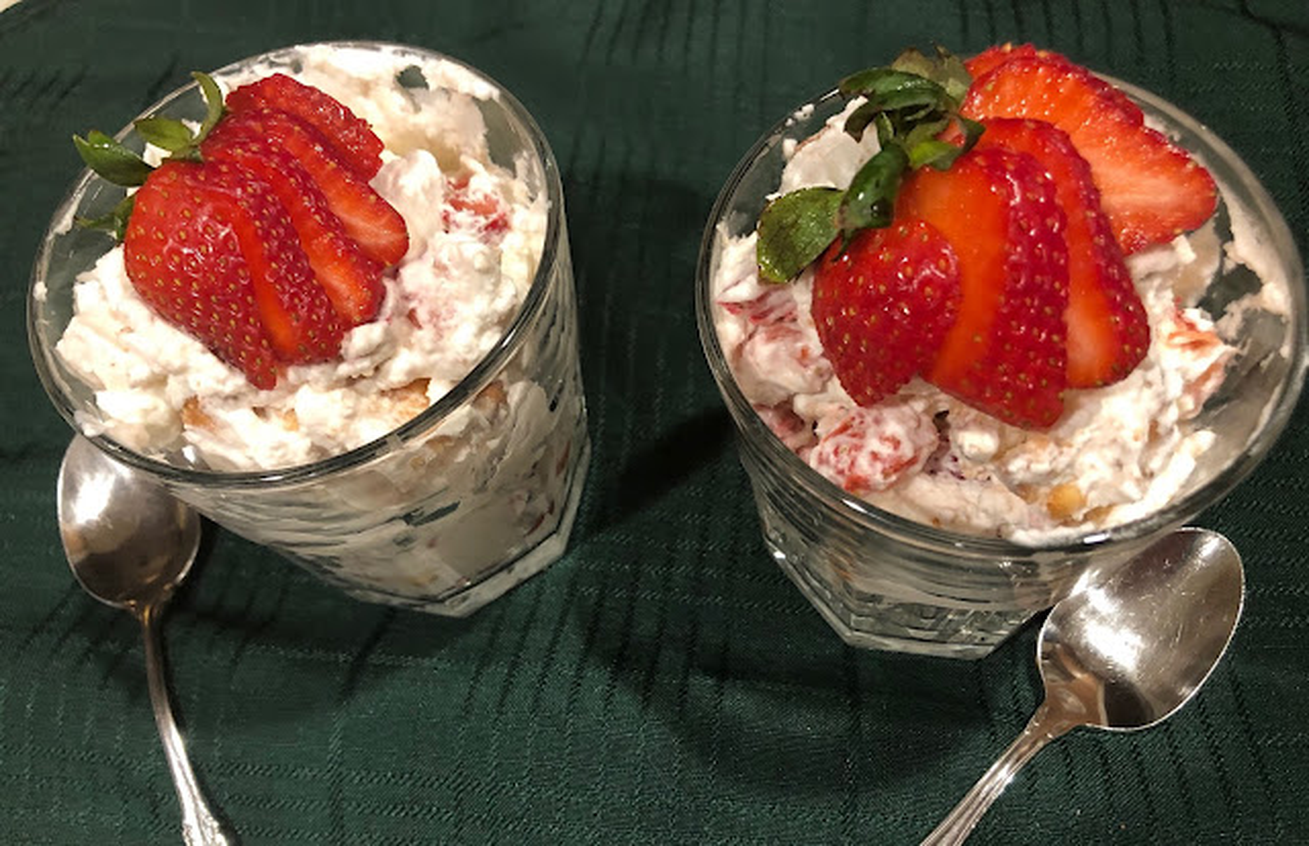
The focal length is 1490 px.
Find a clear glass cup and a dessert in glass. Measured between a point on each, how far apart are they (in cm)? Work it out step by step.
Clear glass cup: at (418, 473), depth ≈ 23.4 cm
Dessert in glass: at (990, 338), depth ≈ 20.4 cm
Offset across the image ≈ 8.5 cm
Depth offset = 23.4 − 20.4 = 3.0 cm
Distance = √(offset across the image² + depth offset²) = √(8.5² + 3.0²) = 9.0 cm
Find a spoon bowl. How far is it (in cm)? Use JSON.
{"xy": [121, 530], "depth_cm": 28.6}
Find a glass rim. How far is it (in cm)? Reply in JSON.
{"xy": [408, 426], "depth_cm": 22.2}
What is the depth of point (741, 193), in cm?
24.6
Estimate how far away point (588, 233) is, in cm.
31.3
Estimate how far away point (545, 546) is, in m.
0.28
